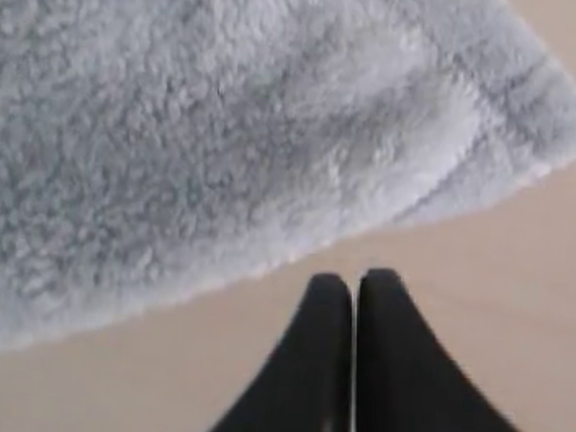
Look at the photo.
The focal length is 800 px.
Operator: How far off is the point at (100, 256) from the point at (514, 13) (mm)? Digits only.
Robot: 97
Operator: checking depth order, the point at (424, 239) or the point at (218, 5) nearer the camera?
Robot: point at (218, 5)
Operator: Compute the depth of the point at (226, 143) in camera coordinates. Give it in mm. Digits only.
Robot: 160
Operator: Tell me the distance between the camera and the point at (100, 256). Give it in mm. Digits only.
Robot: 156
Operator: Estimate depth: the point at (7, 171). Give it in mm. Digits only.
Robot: 157
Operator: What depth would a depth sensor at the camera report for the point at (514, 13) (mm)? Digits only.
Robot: 164
